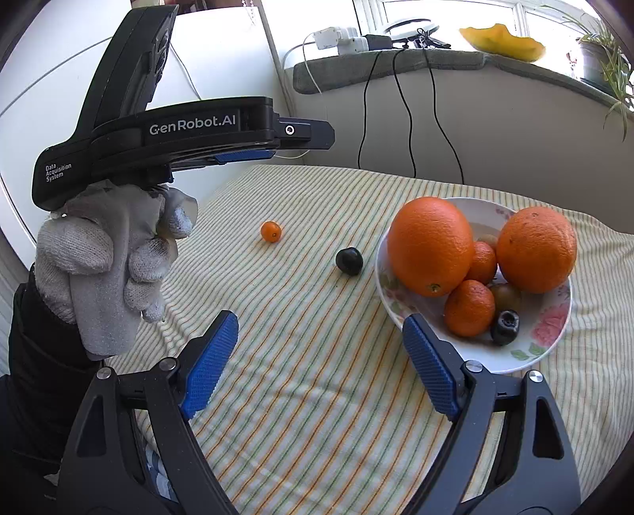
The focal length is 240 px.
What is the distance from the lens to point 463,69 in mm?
268

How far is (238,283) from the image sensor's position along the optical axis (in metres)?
0.239

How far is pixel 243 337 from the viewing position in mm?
192

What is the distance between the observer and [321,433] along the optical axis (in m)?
0.123

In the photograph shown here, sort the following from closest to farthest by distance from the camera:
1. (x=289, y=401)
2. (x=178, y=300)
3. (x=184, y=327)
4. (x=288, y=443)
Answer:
(x=288, y=443), (x=289, y=401), (x=184, y=327), (x=178, y=300)

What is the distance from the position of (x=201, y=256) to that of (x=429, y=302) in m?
0.266

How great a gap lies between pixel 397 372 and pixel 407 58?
46.4 centimetres

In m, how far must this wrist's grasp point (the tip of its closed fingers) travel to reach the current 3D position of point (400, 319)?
0.053

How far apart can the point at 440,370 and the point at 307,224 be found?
9.39 inches

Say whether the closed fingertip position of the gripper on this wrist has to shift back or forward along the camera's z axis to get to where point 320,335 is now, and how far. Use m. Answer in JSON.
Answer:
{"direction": "forward", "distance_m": 0.050}

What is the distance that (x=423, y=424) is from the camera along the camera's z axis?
0.112m

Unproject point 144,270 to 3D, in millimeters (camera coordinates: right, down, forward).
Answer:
(-92, 11, 105)

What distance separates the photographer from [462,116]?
33.1 centimetres

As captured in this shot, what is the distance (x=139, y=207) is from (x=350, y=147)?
48.4cm

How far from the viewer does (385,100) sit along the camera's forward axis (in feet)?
1.259

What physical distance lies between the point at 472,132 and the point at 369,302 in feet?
1.253

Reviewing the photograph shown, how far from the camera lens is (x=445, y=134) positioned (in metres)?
0.373

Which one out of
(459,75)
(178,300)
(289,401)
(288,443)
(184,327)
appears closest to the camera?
(288,443)

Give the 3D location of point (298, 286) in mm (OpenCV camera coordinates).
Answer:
(-18, 33, 225)

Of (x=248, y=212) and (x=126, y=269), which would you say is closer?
(x=126, y=269)

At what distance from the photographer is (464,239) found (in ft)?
0.436

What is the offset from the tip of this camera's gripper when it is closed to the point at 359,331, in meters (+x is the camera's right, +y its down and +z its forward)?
(0.030, 0.024, 0.046)

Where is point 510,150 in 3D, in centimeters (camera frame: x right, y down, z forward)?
(35.3, -18.3, 31.5)

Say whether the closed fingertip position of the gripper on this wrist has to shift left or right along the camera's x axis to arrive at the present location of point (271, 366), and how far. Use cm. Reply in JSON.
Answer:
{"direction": "left", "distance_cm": 3.7}

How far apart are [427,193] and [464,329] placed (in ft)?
0.657

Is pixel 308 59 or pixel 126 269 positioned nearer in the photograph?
pixel 126 269

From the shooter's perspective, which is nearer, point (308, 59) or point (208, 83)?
point (208, 83)
